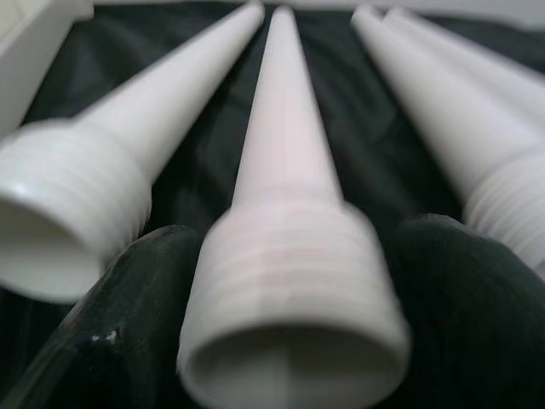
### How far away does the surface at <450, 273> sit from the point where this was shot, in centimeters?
7.1 cm.

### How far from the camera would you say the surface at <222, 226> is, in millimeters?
It's 79 mm away.

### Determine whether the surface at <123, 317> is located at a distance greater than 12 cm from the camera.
no

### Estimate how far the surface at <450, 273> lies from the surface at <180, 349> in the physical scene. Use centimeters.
Approximately 5.5 cm.

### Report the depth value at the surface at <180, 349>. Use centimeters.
Its depth is about 6.4 cm.

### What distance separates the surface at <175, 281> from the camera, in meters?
The depth is 0.069 m.

